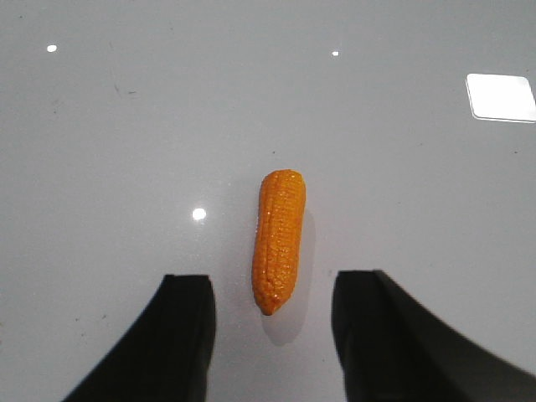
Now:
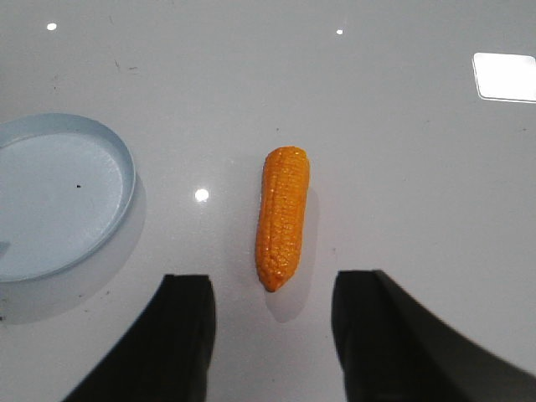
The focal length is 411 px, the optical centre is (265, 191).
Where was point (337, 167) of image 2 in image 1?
[332, 190]
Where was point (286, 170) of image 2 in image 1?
[282, 193]
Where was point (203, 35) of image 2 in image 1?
[201, 60]
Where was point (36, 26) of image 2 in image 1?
[36, 47]
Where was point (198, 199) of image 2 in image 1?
[196, 222]
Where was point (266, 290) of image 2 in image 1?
[263, 313]
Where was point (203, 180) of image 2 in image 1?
[200, 202]
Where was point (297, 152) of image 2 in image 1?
[293, 175]
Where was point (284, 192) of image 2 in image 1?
[280, 215]
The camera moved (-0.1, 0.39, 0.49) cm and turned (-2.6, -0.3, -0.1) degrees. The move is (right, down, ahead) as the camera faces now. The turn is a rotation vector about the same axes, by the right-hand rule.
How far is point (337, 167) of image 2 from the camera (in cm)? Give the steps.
In image 1: (332, 190)
Lens distortion: small
With the camera's turn undone = (332, 190) rotated by (2.6, 0.3, 0.1) degrees = (334, 171)
Shift in y = 171 − 167 = 4 px, too small to triangulate
Depth ≈ 42.1 cm
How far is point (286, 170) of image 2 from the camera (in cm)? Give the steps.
In image 1: (282, 193)
Lens distortion: small
With the camera's turn undone = (282, 193) rotated by (2.6, 0.3, 0.1) degrees = (284, 174)
Shift in y = 174 − 170 = 4 px, too small to triangulate
Depth ≈ 36.6 cm
